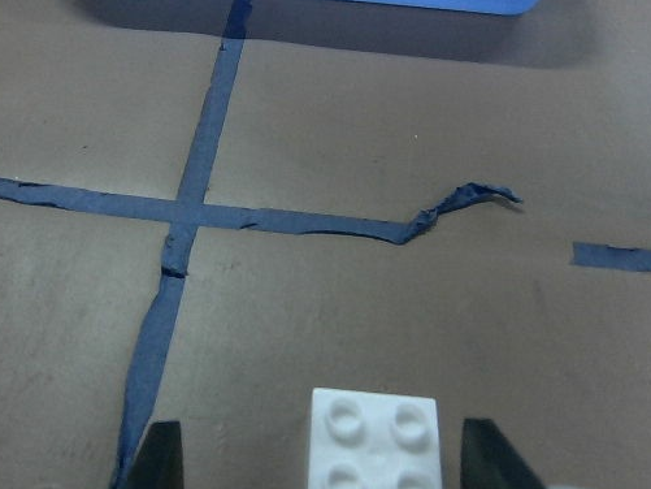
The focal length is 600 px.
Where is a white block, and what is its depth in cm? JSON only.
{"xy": [374, 485], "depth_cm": 14.2}
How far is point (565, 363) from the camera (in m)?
0.18
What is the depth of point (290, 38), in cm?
28.0
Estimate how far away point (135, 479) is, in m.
0.12
